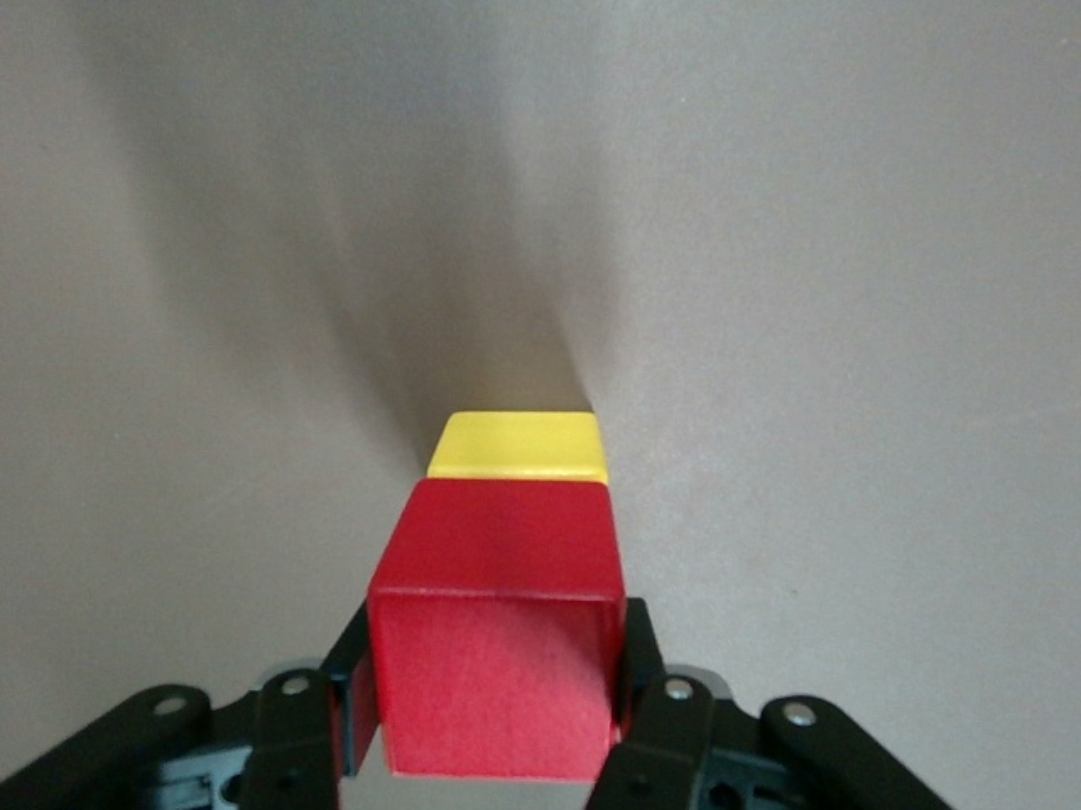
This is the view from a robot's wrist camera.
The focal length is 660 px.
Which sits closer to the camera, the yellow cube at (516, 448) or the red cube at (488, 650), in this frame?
Looks like the red cube.
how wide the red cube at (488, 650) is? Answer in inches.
Close to 1.9 inches.
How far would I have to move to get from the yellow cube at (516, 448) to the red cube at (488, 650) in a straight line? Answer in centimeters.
Estimated: 7.3 centimeters.
